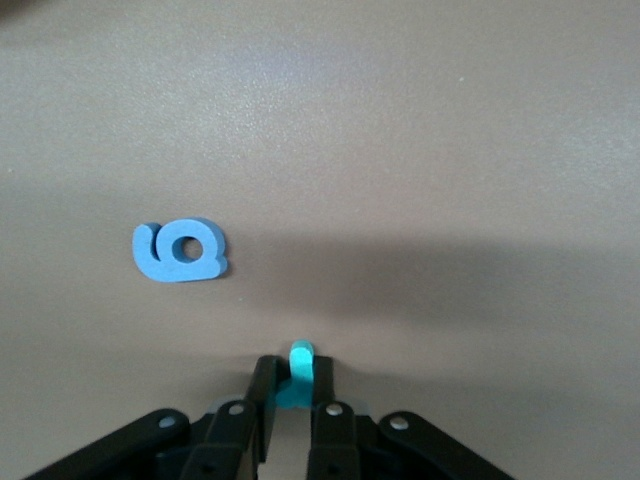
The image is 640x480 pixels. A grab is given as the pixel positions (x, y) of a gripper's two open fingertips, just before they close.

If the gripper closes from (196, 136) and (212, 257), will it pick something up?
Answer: No

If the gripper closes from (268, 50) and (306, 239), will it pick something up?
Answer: No

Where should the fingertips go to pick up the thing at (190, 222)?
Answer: [[176, 189], [192, 305]]

